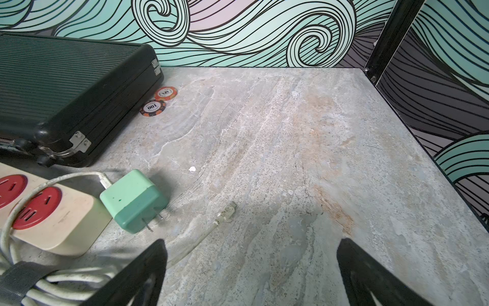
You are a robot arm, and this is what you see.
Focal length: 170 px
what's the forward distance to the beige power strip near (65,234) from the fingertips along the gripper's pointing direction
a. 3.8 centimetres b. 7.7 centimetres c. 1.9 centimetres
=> a
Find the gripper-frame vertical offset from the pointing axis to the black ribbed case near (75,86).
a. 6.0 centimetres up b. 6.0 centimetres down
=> a
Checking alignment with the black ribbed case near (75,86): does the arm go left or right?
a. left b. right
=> a
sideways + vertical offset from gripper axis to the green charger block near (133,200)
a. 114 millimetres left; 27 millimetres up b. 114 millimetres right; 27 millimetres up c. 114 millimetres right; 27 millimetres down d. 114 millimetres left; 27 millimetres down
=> d
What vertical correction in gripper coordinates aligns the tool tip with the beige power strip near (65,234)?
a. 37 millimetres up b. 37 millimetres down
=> b
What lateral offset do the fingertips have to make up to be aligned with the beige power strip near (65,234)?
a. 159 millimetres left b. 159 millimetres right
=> a
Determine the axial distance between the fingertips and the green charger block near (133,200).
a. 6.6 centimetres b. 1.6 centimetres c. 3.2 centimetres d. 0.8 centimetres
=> a
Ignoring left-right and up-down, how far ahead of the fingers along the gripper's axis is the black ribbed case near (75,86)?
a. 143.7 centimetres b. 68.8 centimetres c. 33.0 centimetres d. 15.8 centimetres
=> d
